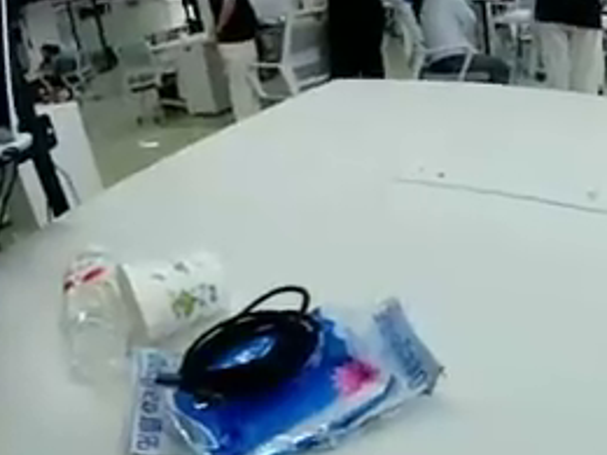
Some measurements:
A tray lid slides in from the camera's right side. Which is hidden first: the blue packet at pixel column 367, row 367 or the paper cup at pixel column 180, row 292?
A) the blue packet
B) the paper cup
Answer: A
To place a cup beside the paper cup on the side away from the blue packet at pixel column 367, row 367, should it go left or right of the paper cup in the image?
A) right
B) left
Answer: B
